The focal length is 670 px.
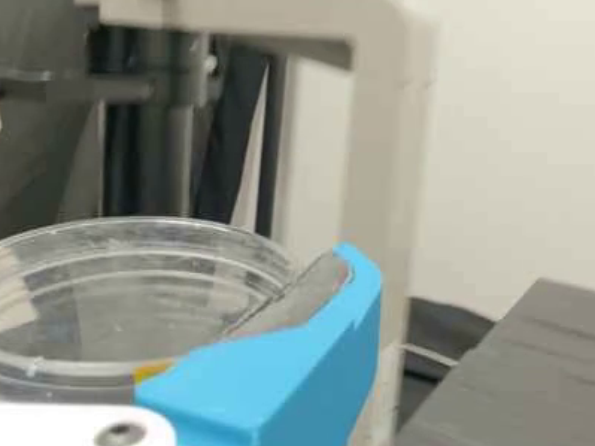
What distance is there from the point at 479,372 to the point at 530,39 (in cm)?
68.7

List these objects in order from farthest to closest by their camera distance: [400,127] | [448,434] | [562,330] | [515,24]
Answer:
[515,24], [562,330], [448,434], [400,127]

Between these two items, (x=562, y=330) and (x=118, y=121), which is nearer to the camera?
(x=118, y=121)

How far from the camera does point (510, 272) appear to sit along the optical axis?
1.050m

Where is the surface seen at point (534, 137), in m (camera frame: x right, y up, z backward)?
(0.360, 0.129, -1.002)

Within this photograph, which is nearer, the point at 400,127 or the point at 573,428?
the point at 400,127

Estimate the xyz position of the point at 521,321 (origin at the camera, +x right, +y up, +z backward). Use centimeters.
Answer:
(18.3, -8.1, -54.6)

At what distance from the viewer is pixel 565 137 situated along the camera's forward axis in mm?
981

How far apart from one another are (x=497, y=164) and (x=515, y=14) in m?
0.229

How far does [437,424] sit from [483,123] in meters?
0.734

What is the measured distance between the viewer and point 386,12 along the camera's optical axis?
0.260 m

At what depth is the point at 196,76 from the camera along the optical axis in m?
0.335

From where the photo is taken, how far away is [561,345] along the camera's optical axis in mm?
519

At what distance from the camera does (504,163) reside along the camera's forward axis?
3.377 ft

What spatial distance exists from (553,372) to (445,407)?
112 millimetres

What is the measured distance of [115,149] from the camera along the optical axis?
0.342 meters

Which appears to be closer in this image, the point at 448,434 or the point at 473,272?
the point at 448,434

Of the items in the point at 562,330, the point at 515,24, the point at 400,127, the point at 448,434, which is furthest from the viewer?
the point at 515,24

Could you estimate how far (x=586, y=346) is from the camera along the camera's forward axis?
0.522 m

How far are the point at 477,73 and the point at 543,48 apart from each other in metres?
0.103

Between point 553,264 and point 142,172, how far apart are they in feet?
2.711

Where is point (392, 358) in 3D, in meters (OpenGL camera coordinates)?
(0.044, -0.062, -0.308)

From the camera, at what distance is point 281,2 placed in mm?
282
